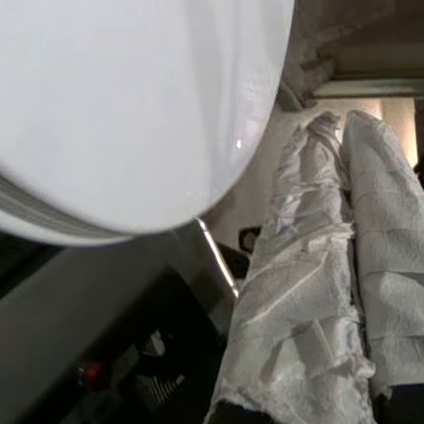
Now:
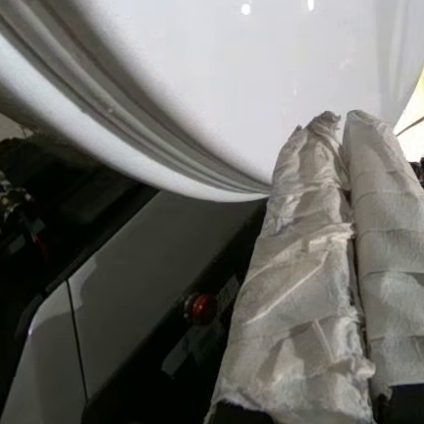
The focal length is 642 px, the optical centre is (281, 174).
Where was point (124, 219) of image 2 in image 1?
[12, 284]
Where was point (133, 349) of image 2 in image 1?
[22, 416]
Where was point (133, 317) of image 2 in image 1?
[22, 383]
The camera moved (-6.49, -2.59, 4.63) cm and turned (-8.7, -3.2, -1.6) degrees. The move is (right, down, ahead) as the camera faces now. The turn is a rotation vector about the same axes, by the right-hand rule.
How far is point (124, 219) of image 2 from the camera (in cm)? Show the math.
Same point in image 1: (12, 284)
Lens distortion: small
Corrected for the turn = (12, 284) rotated by (8.7, 3.2, 1.6) degrees = (55, 177)
Parallax in x = 55 − 124 = -69 px
Pixels from centre = 55 − 281 = -226 px
Depth = (focal length × move right − pixels from centre × move ahead) / parallax = (642 × (-6.49) − (-226) × 4.63) / (-69) = (-4166.58 − (-1046.38)) / (-69) = -3120.2 / (-69) = 45.2 cm
